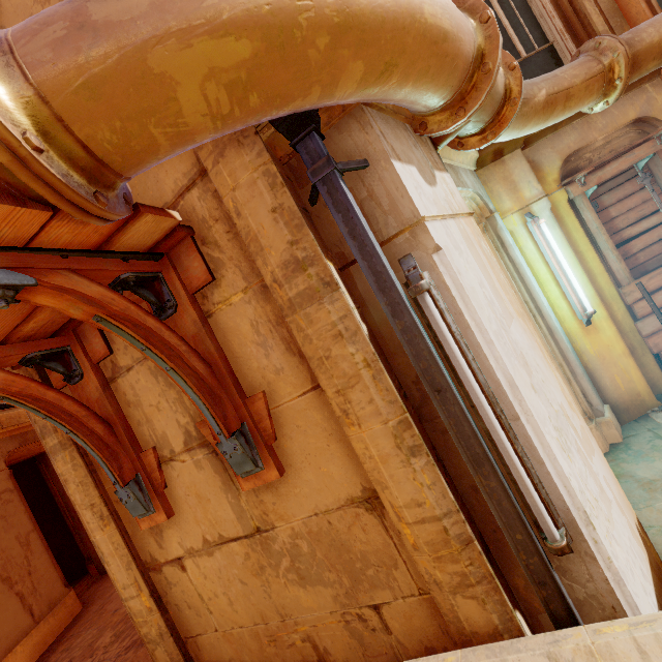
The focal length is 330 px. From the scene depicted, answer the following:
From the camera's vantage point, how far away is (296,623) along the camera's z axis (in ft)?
7.16

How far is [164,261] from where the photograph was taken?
2.00 metres

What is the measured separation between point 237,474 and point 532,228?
4555mm

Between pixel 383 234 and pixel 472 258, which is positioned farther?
pixel 472 258

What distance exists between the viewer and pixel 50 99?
1055 millimetres

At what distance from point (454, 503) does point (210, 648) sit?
232 centimetres

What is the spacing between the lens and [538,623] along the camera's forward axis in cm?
193

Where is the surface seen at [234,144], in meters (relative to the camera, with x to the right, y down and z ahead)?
(-0.50, -0.96, 1.70)

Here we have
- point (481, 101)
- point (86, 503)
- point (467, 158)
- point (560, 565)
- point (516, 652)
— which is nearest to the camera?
point (516, 652)

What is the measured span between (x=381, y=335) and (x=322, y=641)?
79.3 inches

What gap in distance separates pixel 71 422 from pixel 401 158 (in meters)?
2.71

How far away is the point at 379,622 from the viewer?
197 cm

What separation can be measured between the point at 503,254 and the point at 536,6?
4274 mm

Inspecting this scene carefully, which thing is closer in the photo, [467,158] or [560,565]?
[560,565]

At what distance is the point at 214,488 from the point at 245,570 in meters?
0.60

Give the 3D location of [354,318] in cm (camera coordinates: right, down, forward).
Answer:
(12, -6, 166)

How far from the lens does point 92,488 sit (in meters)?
2.53

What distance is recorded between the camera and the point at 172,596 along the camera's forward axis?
100 inches

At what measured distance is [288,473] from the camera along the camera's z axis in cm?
202

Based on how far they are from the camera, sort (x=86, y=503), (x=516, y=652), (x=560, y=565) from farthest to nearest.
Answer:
1. (x=86, y=503)
2. (x=560, y=565)
3. (x=516, y=652)

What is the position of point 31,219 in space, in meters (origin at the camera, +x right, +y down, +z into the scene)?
(-1.14, -0.42, 1.26)

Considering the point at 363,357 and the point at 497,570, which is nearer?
the point at 363,357

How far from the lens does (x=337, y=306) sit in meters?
1.66
